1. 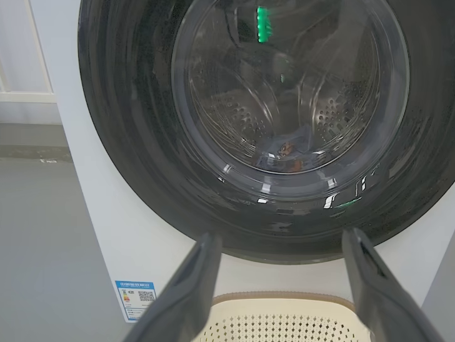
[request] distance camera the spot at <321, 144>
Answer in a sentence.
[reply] The z-distance from the camera to the spot at <321, 144> is 43.3 centimetres.
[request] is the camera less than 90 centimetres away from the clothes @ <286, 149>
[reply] yep
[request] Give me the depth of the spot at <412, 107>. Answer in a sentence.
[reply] Along the camera's viewing axis, the spot at <412, 107> is 34.2 centimetres out.
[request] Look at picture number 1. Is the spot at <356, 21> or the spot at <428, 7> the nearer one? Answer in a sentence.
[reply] Of the spot at <356, 21> and the spot at <428, 7>, the one in front from the camera's view is the spot at <428, 7>.
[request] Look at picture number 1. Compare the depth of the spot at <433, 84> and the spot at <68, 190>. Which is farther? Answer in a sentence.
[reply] Comparing the spot at <433, 84> with the spot at <68, 190>, the object at greater depth is the spot at <68, 190>.
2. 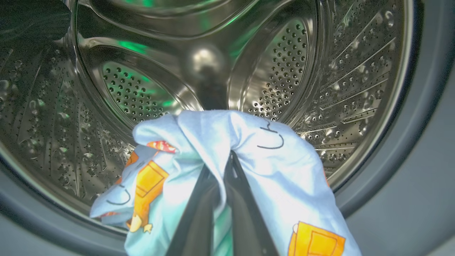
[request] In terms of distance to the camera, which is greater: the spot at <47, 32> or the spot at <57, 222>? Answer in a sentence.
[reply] In this photo, of the spot at <47, 32> and the spot at <57, 222>, the more distant one is the spot at <47, 32>.
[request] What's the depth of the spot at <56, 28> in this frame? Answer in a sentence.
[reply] The spot at <56, 28> lies at roughly 21.5 centimetres from the camera.
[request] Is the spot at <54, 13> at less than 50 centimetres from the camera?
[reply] yep
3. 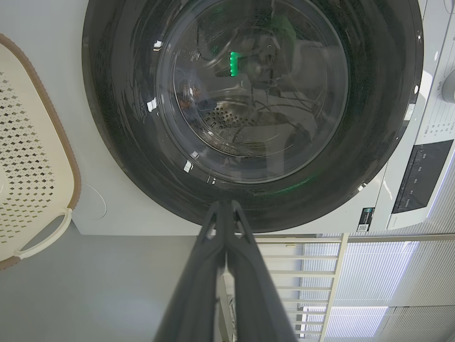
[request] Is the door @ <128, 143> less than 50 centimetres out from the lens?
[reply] yep
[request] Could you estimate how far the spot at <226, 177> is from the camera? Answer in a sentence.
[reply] The spot at <226, 177> sits 42.0 centimetres from the camera.
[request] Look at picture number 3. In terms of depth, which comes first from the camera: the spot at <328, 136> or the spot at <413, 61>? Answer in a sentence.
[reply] Between the spot at <413, 61> and the spot at <328, 136>, the nearer to the camera turns out to be the spot at <413, 61>.
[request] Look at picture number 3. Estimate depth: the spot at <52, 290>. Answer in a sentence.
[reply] The image puts the spot at <52, 290> at a depth of 50.9 centimetres.
